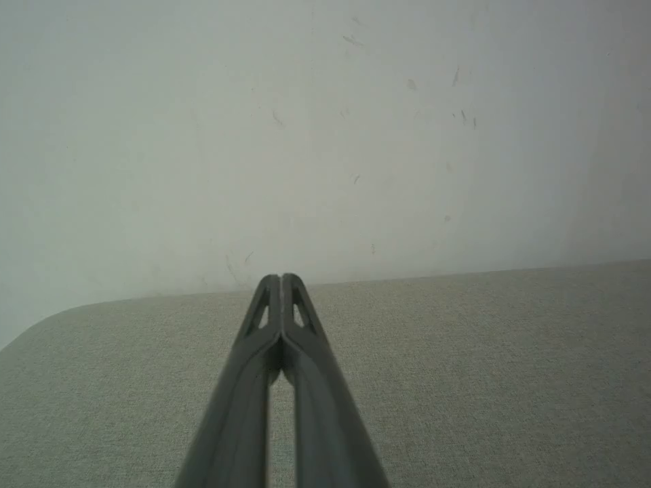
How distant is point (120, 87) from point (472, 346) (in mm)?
580

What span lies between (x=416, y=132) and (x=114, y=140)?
0.484m

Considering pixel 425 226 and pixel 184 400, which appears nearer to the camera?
pixel 184 400

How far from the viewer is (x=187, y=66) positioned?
1.530 feet

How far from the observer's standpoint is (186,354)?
1.136 feet

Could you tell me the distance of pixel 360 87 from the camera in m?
0.496

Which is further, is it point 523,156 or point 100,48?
point 523,156

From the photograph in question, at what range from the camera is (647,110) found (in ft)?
1.759

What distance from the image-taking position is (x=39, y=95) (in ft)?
1.529

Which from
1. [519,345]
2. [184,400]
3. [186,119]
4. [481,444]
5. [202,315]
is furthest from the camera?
[186,119]

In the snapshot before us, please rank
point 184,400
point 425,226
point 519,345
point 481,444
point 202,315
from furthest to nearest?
point 425,226 > point 202,315 > point 519,345 > point 184,400 > point 481,444

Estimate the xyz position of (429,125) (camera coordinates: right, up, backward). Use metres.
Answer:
(0.159, 0.183, -0.527)

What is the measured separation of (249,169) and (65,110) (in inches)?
12.04

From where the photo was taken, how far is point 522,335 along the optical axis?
0.347 meters

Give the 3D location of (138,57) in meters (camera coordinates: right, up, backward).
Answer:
(-0.275, 0.276, -0.456)

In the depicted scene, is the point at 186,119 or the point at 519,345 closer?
the point at 519,345

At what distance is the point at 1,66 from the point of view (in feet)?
1.450

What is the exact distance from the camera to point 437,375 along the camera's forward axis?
0.301 meters

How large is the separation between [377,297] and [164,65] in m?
0.451

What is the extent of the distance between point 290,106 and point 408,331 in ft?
1.182

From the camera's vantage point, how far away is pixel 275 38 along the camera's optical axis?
1.509 ft

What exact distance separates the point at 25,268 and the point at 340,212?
0.625m

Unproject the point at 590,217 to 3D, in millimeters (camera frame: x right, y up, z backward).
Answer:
(462, 47, -615)
